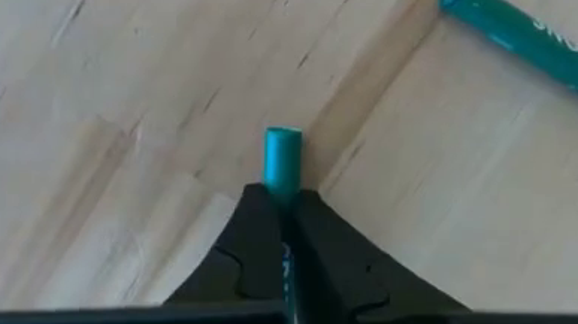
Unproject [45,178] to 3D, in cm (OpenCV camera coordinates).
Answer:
(-4.5, 0.3, 8.6)

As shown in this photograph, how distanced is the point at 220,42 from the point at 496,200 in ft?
0.21

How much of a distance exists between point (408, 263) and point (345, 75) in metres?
0.04

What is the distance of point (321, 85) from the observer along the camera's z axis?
3.52 inches

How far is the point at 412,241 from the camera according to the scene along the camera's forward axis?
100 millimetres

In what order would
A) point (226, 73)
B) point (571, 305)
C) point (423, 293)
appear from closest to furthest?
point (423, 293)
point (226, 73)
point (571, 305)

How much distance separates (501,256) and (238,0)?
2.91 inches

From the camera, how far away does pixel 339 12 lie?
86mm

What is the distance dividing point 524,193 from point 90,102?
0.284 feet

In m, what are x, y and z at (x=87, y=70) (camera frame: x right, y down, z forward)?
(-0.036, -0.016, 0.082)

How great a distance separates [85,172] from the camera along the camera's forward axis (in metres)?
0.09

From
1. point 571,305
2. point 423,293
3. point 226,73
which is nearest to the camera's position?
point 423,293

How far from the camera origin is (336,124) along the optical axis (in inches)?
3.61

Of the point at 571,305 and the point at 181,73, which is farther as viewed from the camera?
the point at 571,305

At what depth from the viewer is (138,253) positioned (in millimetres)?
93

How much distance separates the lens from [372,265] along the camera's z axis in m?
0.07

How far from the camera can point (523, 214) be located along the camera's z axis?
103 mm

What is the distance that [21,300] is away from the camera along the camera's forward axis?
0.09 metres

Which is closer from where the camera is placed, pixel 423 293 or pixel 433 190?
pixel 423 293

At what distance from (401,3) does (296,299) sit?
59 millimetres

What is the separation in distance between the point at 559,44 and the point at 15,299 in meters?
0.12

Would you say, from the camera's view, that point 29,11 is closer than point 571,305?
Yes

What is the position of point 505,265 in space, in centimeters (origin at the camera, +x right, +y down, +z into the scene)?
(4.5, 2.1, 10.5)
